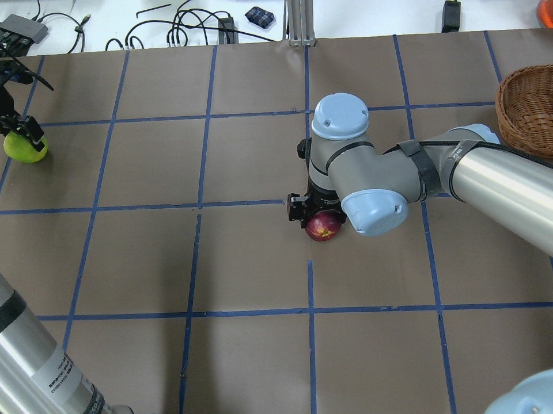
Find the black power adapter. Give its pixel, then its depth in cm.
(451, 11), 117.1 cm
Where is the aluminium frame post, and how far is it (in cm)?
(298, 23), 99.9 cm
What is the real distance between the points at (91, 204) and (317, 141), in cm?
60.7
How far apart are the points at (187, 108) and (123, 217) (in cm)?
31.1
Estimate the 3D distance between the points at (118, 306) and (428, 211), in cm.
66.9
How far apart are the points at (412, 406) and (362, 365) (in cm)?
10.8
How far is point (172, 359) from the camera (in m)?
0.76
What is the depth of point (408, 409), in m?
0.70
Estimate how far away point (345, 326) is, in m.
0.77
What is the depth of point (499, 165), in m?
0.44
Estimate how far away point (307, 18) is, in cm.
98.5
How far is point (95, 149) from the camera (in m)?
0.98
